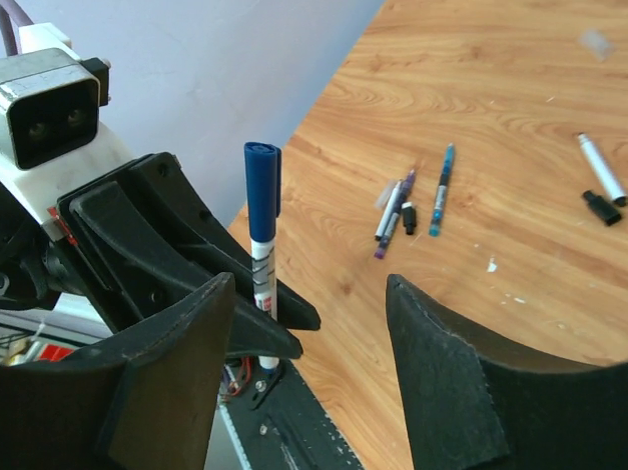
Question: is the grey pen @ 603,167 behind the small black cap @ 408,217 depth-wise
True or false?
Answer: False

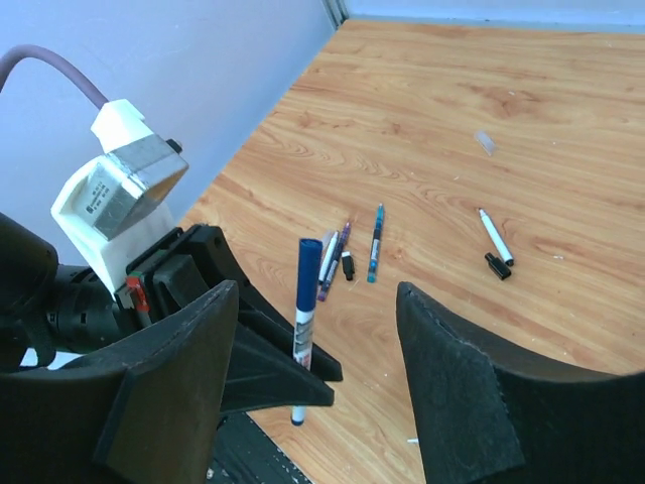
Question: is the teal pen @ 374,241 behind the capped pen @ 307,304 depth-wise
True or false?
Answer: True

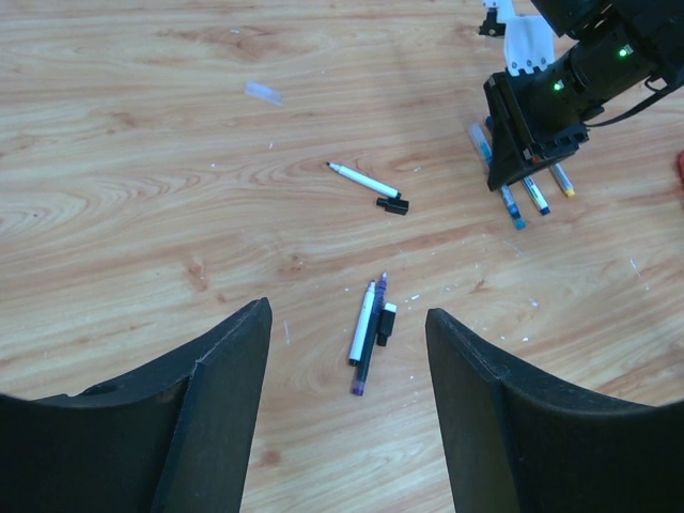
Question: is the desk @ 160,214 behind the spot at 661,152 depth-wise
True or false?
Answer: False

